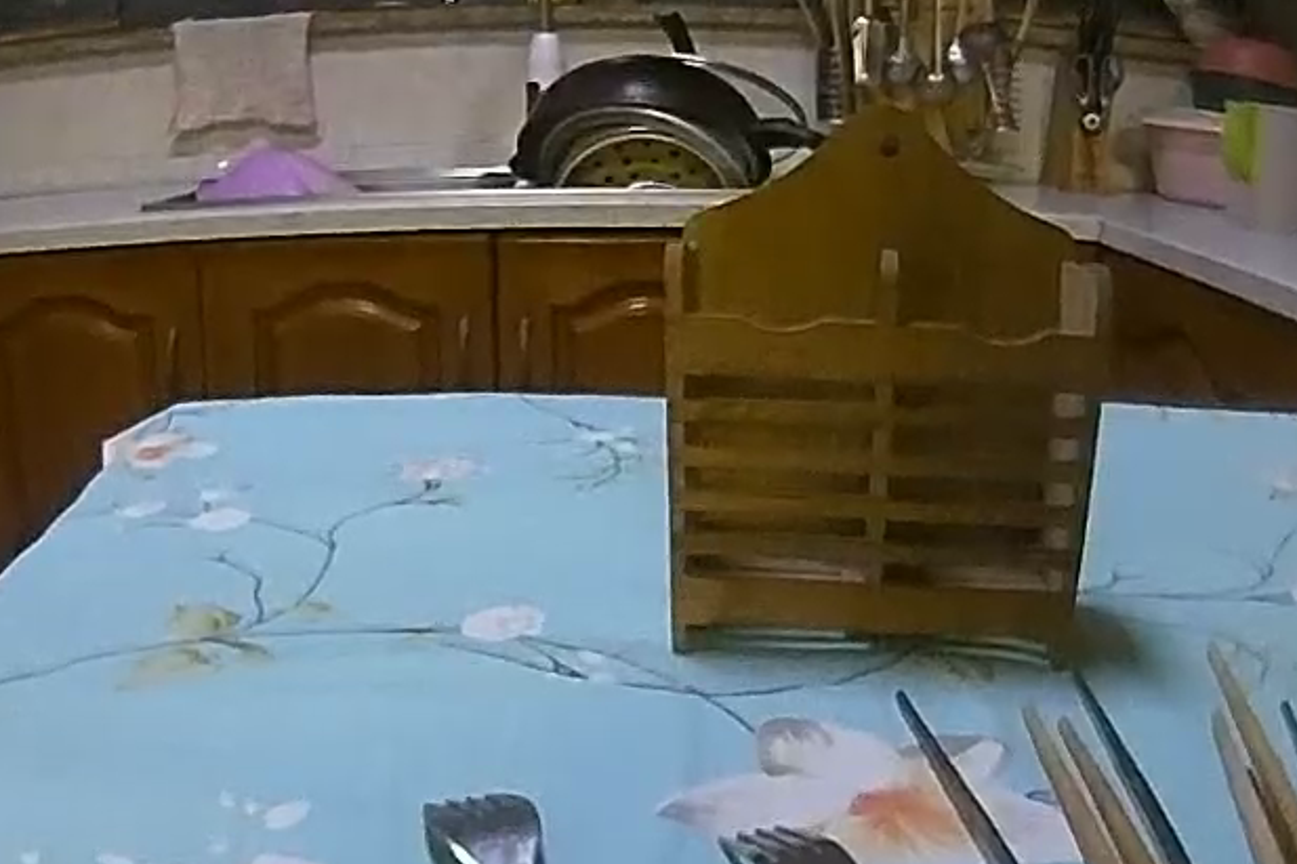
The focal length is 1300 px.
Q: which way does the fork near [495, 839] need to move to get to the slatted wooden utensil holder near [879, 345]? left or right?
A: right
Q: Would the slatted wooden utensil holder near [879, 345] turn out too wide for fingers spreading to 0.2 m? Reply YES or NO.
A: NO.
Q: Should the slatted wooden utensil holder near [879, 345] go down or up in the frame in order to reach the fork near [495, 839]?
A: down
